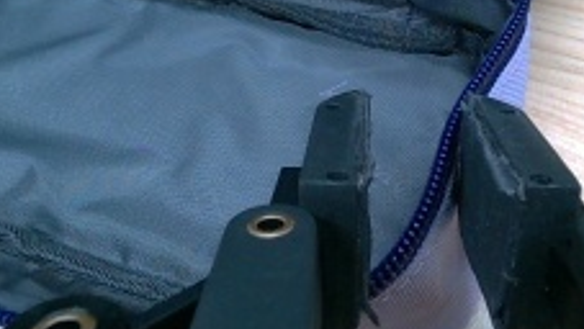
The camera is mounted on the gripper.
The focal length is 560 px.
the spot at 322,214 range from camera - 7.6 cm
the spot at 178,119 vs the spot at 24,37 closest - the spot at 178,119
the spot at 423,32 farther than the spot at 45,242 by - 2.3 cm
range offset the spot at 178,188 behind the spot at 577,258 - 7.2 cm
